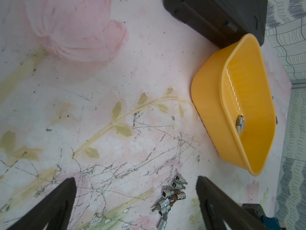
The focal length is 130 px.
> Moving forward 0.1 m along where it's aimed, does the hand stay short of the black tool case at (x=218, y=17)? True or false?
true
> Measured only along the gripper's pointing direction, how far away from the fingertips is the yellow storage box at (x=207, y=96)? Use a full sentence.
Looking down the gripper's axis, the fingertips are behind the yellow storage box at (x=207, y=96) by 139 mm.
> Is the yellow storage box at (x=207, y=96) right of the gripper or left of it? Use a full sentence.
The yellow storage box at (x=207, y=96) lies to the gripper's right.
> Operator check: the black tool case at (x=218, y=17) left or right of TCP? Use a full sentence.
With respect to the fingers, the black tool case at (x=218, y=17) is located on the right.
